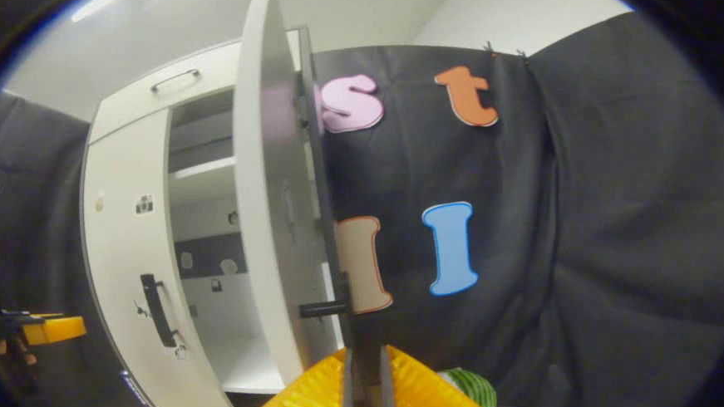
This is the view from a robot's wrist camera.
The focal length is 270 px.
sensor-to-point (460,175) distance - 75 cm.
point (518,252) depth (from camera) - 72 cm.
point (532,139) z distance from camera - 73 cm.
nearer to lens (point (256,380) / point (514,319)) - Point (256,380).
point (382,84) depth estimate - 78 cm.
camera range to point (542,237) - 72 cm.
